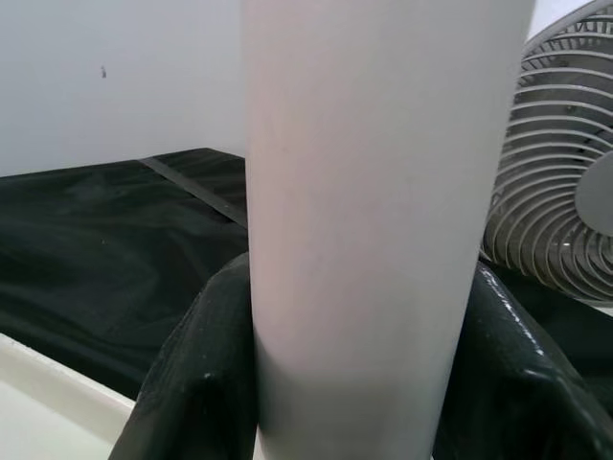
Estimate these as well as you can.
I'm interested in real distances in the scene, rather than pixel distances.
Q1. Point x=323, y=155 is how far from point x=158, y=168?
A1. About 54.0 centimetres

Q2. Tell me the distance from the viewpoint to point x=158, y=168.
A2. About 54.4 centimetres

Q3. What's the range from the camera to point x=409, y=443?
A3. About 6.5 centimetres

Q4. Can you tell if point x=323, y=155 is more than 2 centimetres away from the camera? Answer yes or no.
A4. Yes

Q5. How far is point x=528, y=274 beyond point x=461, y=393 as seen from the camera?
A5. About 29.0 centimetres

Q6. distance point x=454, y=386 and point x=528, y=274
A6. About 33.9 centimetres

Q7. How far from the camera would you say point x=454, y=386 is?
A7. About 6.4 centimetres

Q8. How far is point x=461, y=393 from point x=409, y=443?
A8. About 1.2 centimetres

